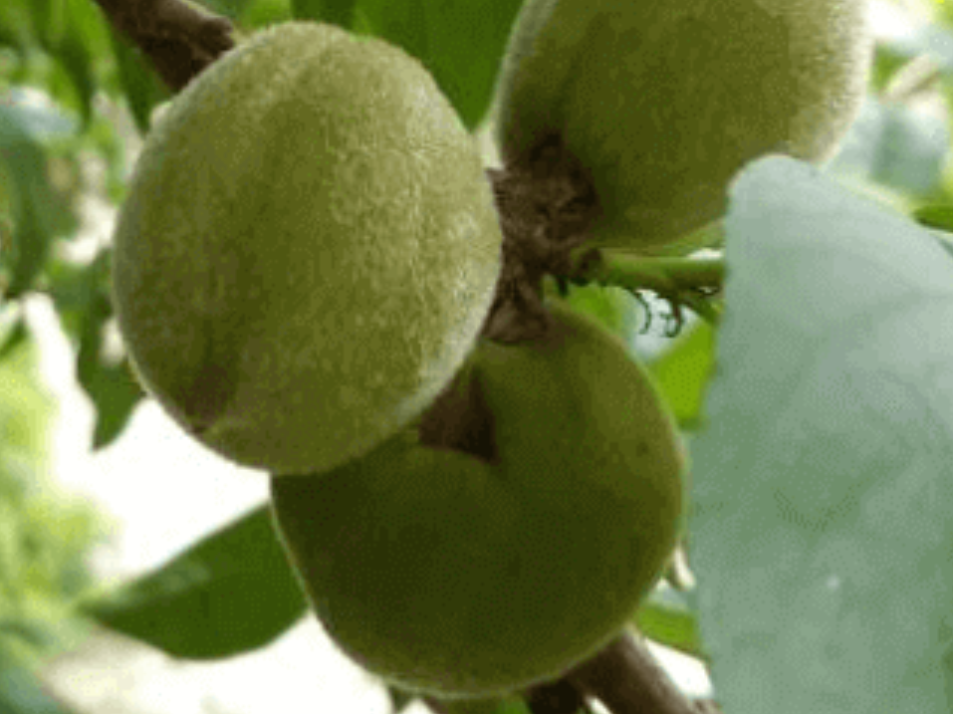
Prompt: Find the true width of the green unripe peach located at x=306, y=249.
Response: 3.2 cm

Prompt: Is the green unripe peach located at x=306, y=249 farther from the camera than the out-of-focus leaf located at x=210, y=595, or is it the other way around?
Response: The out-of-focus leaf

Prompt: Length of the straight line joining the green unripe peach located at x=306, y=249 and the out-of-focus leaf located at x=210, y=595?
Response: 12.1 cm

